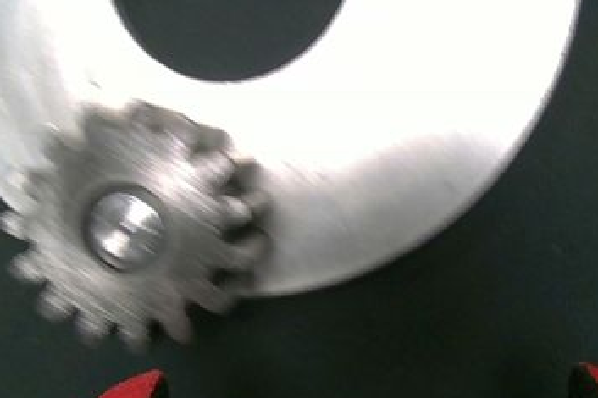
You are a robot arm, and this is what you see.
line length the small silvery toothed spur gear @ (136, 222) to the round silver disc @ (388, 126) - 2 in
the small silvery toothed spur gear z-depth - 4 in
